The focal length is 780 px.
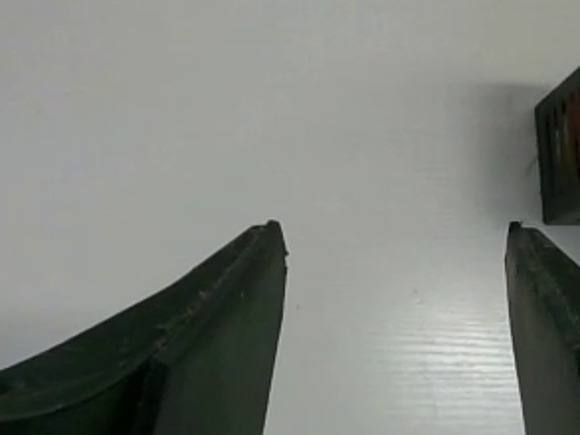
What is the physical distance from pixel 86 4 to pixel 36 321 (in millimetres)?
178

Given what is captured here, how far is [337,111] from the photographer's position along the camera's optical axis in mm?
456

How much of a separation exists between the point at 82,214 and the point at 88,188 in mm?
14

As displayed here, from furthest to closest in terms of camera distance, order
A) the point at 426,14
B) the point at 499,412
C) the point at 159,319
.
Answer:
1. the point at 426,14
2. the point at 499,412
3. the point at 159,319

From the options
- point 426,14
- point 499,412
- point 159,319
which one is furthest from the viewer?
point 426,14

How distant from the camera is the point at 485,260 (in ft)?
1.452

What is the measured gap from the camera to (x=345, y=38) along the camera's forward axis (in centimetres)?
46.5

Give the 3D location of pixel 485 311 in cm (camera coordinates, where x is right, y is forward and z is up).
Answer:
(11.2, 43.7, -5.4)

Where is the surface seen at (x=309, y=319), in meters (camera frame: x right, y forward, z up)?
(0.012, 0.434, -0.055)

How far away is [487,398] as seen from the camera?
0.428 m

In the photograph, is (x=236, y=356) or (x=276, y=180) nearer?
(x=236, y=356)

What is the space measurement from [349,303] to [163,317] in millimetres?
337

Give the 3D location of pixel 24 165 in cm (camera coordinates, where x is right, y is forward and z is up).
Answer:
(-14.0, 44.4, 2.9)

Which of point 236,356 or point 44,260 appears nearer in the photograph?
point 236,356

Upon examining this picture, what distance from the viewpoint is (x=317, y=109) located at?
0.456 m

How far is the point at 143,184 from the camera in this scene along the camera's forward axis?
444 mm

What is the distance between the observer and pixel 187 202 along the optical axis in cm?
44.3

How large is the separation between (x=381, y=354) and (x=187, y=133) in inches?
6.47

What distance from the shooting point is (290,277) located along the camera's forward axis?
1.435 ft

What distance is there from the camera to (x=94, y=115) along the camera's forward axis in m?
0.450

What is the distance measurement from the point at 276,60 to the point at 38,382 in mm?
392

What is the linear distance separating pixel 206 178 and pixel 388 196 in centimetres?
10.3

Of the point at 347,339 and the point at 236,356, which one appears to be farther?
the point at 347,339
